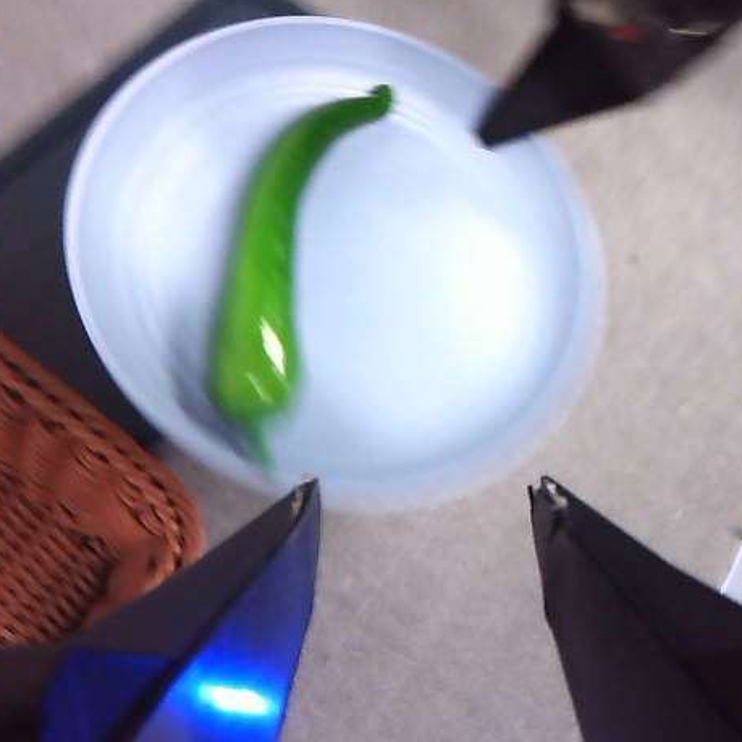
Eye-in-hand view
Which side of centre, right or left, is the only one the part of the basket near (41, 519) is absent from?
Right.
Would turning the camera to the right make the basket near (41, 519) drift toward the edge of the frame?
Yes.
